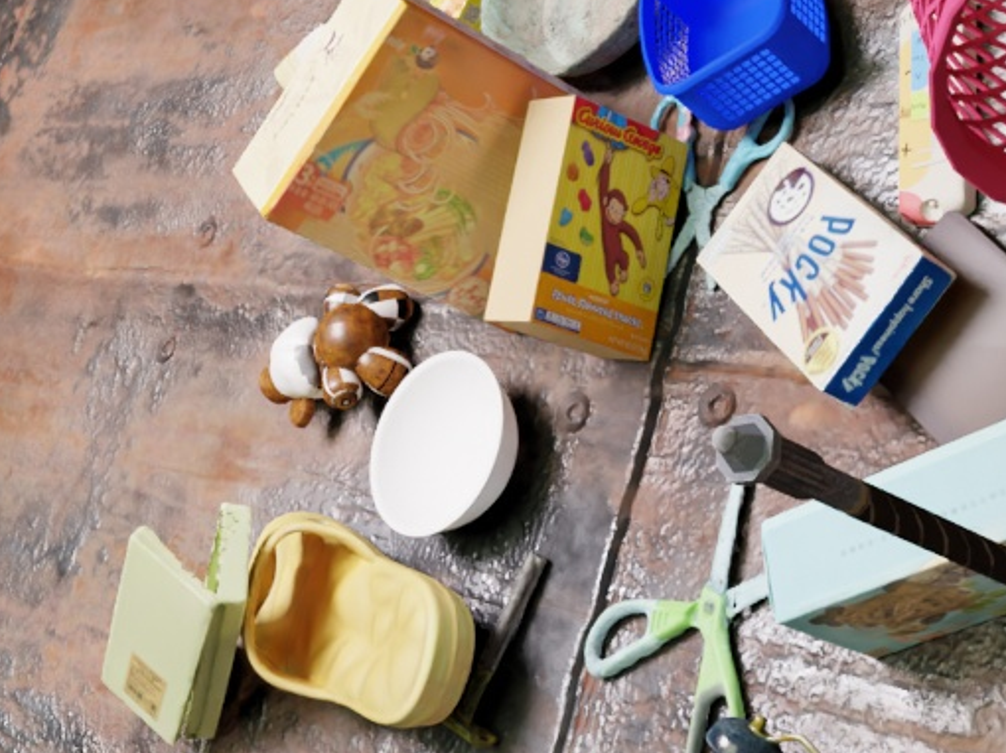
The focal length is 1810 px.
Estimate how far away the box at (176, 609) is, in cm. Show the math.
Edges: (224, 503), (182, 740)
Real size parallel to the image plane ≈ 14.5 cm
Size in pixels = √((224 - 182)² + (740 - 503)²) = 241 px
Depth = focal length · real size / size in pixels = 1810 · 14.5 / 241 = 108.9 cm
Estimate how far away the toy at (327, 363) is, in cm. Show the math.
Edges: (262, 368), (411, 368)
Real size parallel to the image plane ≈ 9.6 cm
Size in pixels = 411 - 262 = 149 px
Depth = focal length · real size / size in pixels = 1810 · 9.6 / 149 = 116.6 cm
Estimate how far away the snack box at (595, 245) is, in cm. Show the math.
Edges: (610, 109), (562, 345)
Real size parallel to the image plane ≈ 13.4 cm
Size in pixels = √((610 - 562)² + (345 - 109)²) = 241 px
Depth = focal length · real size / size in pixels = 1810 · 13.4 / 241 = 100.6 cm
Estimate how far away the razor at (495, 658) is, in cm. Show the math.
Edges: (529, 554), (470, 746)
Real size parallel to the image plane ≈ 11.0 cm
Size in pixels = √((529 - 470)² + (746 - 554)²) = 201 px
Depth = focal length · real size / size in pixels = 1810 · 11.0 / 201 = 99.1 cm
